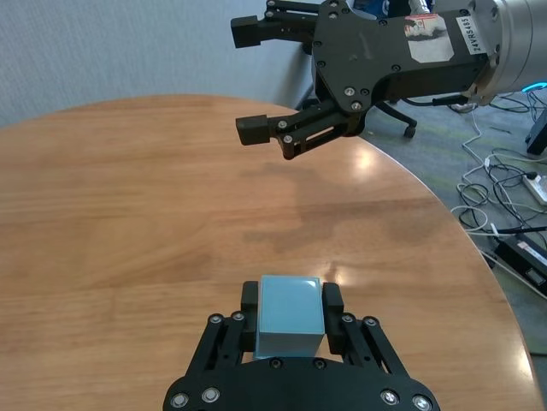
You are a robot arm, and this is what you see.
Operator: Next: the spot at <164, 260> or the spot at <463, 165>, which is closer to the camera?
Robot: spot at <164, 260>
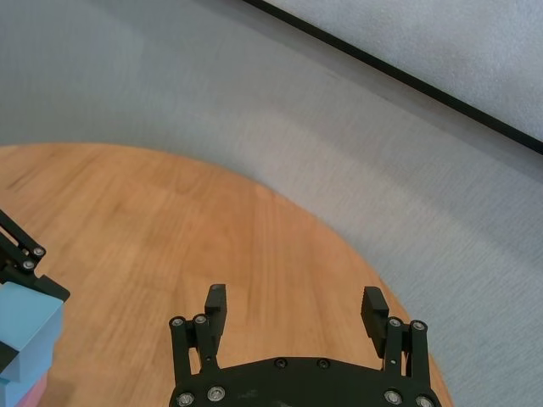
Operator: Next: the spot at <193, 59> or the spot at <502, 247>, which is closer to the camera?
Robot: spot at <502, 247>
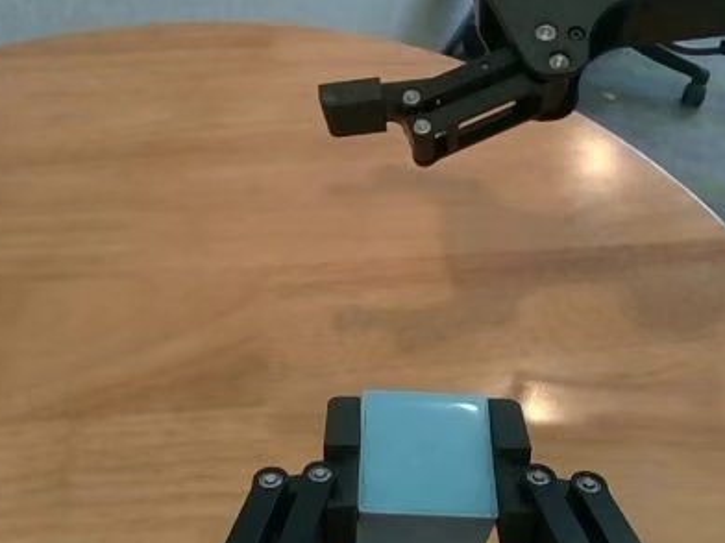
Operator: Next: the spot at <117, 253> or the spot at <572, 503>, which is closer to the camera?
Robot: spot at <572, 503>
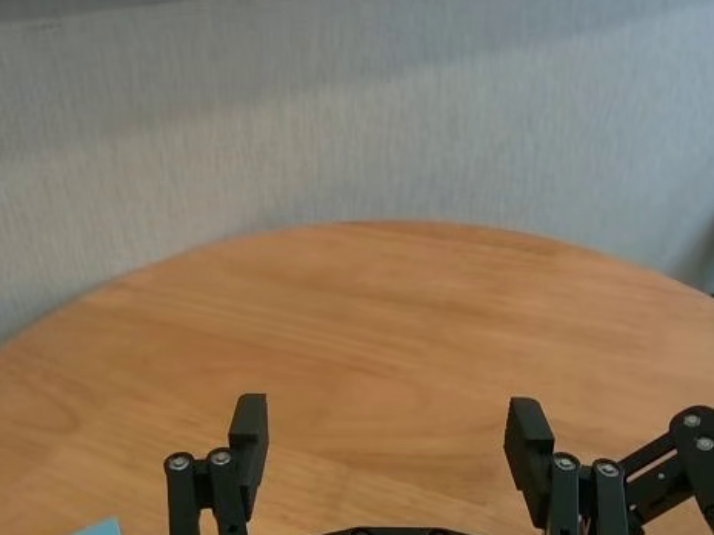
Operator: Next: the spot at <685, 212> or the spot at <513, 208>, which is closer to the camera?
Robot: spot at <513, 208>
